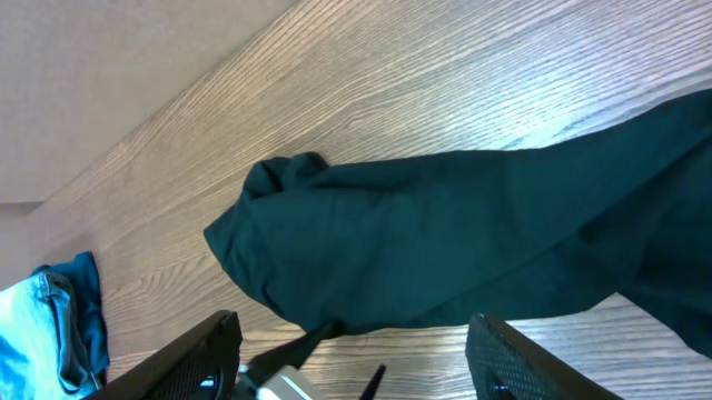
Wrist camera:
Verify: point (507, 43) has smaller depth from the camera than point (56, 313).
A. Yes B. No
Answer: A
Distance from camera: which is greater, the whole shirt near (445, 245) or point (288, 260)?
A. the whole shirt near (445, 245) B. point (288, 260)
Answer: B
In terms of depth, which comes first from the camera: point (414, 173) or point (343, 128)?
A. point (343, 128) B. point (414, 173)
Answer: B
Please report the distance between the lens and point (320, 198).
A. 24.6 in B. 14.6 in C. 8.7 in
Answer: B
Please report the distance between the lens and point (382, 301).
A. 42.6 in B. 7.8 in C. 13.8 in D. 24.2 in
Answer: C
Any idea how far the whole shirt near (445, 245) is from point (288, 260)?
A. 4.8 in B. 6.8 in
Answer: B
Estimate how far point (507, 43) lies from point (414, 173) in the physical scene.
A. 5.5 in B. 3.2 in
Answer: A
